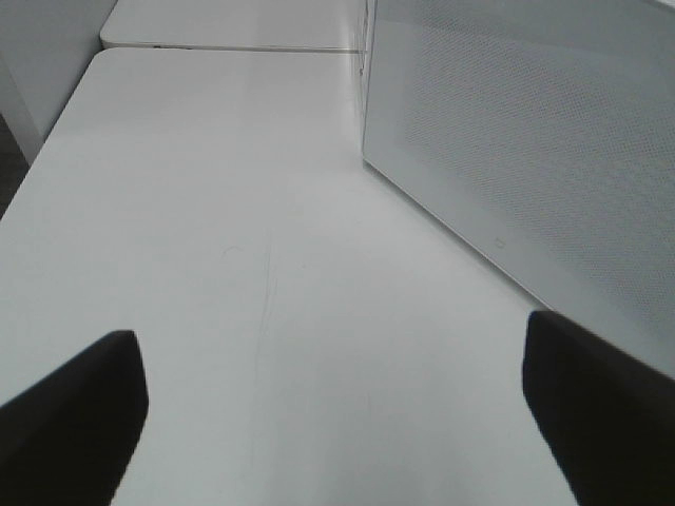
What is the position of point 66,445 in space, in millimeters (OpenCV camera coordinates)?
(-46, 37, 89)

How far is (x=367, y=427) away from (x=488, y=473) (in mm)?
83

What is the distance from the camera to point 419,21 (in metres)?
0.398

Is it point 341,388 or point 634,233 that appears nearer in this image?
point 634,233

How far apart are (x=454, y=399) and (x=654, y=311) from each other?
143 mm

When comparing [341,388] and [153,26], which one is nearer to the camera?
[341,388]

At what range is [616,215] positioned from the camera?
0.331 meters

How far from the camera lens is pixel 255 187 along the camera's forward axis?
0.522m

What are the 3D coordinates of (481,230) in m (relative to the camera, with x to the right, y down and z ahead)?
(0.124, 0.000, 0.444)

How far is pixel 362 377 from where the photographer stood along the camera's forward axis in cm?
38.5

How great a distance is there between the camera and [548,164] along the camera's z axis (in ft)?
1.172

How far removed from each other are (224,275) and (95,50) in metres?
0.438

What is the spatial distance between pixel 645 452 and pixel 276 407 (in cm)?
31.6

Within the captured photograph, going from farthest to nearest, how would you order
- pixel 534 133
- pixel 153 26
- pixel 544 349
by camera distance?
1. pixel 153 26
2. pixel 534 133
3. pixel 544 349

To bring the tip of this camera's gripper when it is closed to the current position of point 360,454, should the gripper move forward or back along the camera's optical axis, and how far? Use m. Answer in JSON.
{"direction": "forward", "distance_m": 0.227}

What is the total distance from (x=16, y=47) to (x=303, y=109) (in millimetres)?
294

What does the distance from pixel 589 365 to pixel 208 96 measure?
23.49 inches

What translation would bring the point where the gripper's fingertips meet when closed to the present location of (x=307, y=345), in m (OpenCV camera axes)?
(-0.022, 0.057, 0.282)

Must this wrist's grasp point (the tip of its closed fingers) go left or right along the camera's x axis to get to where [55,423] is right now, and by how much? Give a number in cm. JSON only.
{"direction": "left", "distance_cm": 4.6}

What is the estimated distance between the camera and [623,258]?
1.114 ft

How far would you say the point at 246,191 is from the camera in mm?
518

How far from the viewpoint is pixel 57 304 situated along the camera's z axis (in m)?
0.423

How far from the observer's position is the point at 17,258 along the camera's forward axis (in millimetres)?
453

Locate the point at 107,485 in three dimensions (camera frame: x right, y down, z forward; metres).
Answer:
(-0.045, 0.050, 0.102)

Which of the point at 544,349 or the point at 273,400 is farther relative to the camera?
the point at 273,400

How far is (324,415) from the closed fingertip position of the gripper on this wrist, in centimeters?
26.4

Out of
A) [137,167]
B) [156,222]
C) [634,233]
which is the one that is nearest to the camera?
[634,233]
